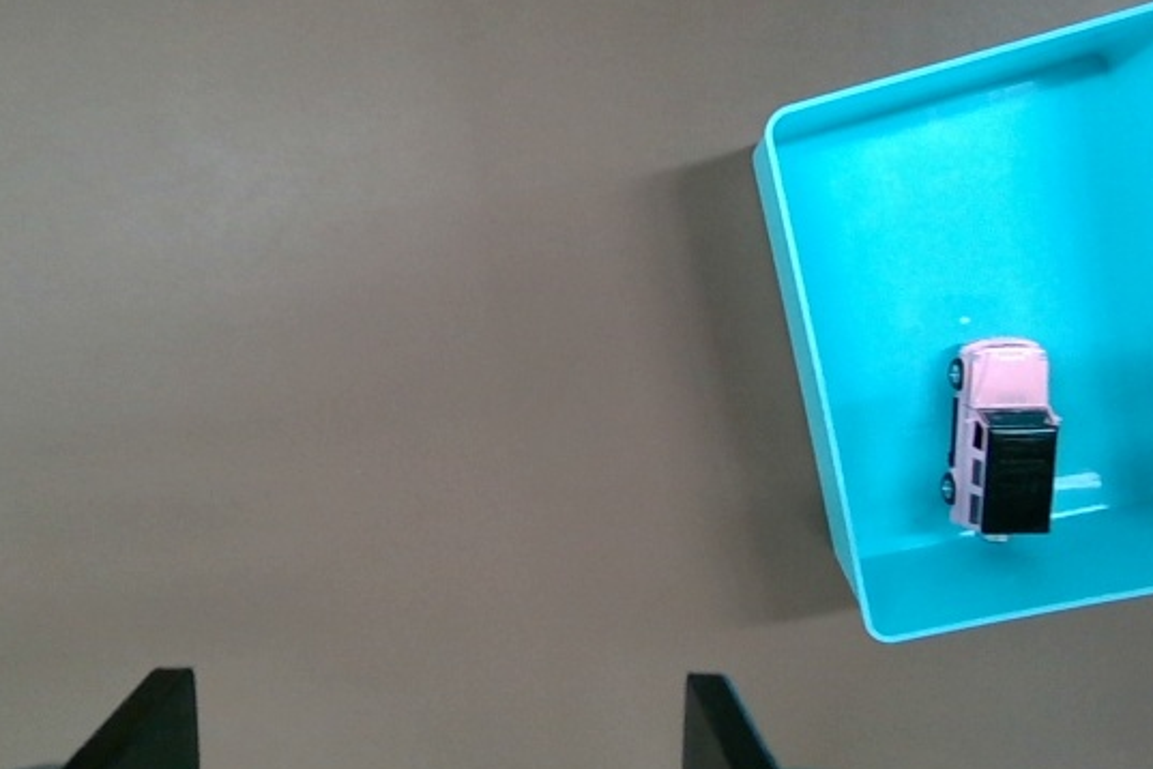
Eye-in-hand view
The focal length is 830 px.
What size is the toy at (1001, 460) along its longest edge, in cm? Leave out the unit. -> 12.9
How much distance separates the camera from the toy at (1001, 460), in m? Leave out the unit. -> 0.515
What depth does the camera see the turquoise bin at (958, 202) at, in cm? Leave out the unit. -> 53.4
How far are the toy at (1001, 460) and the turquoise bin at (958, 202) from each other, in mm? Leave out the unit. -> 167
